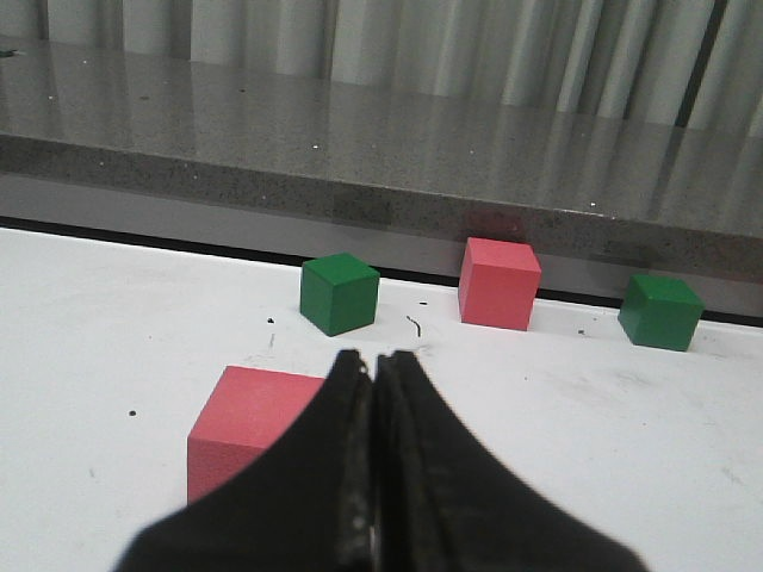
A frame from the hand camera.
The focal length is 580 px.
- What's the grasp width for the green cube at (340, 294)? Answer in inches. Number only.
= 2.5
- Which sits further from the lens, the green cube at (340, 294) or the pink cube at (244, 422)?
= green cube
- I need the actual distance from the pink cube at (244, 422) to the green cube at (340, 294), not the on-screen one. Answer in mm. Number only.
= 189
